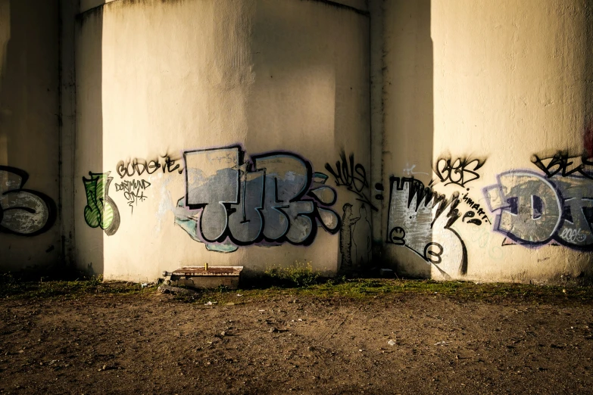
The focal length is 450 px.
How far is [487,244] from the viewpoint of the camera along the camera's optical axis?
817cm

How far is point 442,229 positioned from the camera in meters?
8.65

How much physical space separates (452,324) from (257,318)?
2605 millimetres

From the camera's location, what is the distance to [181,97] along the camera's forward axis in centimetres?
872

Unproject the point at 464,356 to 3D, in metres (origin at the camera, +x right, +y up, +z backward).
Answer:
(1.76, -1.67, -4.76)

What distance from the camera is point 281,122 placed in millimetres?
8672

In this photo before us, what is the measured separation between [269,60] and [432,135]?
343 cm

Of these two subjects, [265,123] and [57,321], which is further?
[265,123]

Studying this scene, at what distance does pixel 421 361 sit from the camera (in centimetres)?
467

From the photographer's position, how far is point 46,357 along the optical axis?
4922 mm

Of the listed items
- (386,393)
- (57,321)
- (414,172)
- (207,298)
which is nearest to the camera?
(386,393)

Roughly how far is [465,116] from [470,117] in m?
0.10

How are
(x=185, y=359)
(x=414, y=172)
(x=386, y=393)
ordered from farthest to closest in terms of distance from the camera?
1. (x=414, y=172)
2. (x=185, y=359)
3. (x=386, y=393)

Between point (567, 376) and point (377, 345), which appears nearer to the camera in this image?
point (567, 376)

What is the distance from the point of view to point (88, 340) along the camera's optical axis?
18.0ft

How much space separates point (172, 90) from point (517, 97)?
632 cm

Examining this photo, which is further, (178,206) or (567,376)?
(178,206)

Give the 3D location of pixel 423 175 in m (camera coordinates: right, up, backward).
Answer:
(2.50, 0.42, -8.91)

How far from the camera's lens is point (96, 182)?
967 centimetres

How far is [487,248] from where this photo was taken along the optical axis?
26.8 feet

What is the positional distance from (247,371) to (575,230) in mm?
6160

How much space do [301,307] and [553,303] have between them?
377 cm

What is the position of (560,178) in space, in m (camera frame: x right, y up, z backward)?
(4.47, 0.32, -7.71)
